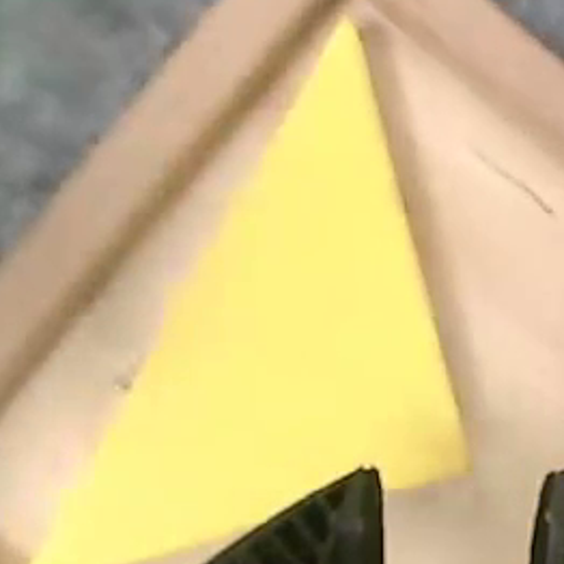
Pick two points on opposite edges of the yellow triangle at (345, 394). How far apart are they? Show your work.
Physical size ≈ 5.2 cm
Edge pixels: (170, 299), (465, 459)
Size in the image = √((465 − 170)² + (459 − 299)²) = 336 px
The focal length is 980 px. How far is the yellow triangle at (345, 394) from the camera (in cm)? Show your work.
Depth = focal length × physical size / size in the image = 980 × 5.2 / 336 = 15.2 cm
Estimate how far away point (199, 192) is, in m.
0.154
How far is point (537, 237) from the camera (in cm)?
15.7
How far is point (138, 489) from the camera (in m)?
0.149
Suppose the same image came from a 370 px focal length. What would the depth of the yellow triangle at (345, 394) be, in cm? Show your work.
Depth = focal length × physical size / size in the image = 370 × 5.2 / 336 = 5.7 cm
